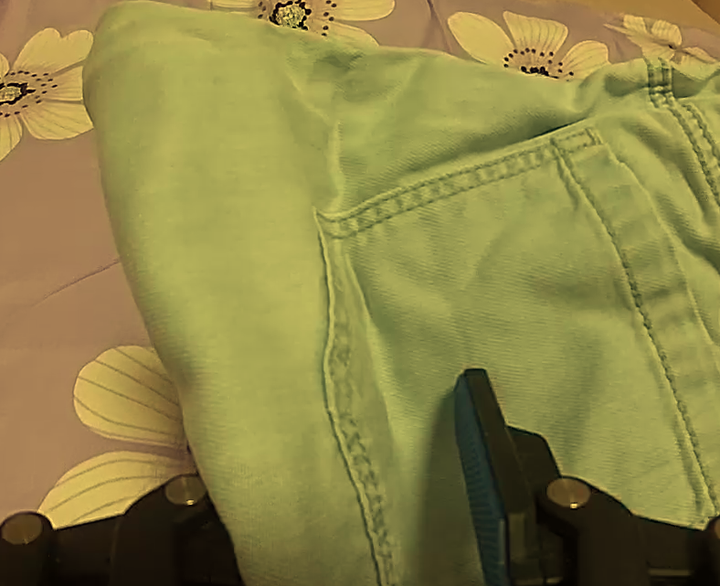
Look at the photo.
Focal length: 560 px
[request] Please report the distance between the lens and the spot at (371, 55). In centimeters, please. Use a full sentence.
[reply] From the look of it, the spot at (371, 55) is 14.1 centimetres from the camera.
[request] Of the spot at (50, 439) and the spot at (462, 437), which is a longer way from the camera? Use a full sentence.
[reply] From the camera's viewpoint, the farther of the spot at (50, 439) and the spot at (462, 437) is the spot at (50, 439).
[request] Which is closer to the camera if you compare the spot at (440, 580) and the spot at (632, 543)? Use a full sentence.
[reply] When the spot at (440, 580) and the spot at (632, 543) are compared by distance to the camera, the closer is the spot at (632, 543).
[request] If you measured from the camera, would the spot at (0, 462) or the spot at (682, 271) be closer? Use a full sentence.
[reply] Of the spot at (0, 462) and the spot at (682, 271), the lower depth value goes to the spot at (682, 271).
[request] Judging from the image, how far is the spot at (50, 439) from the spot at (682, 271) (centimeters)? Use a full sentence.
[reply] The straight-line distance between the spot at (50, 439) and the spot at (682, 271) is 27.9 centimetres.
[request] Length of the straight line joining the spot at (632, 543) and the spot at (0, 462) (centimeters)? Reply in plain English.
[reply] Straight-line distance, the spot at (632, 543) to the spot at (0, 462): 27.9 centimetres.
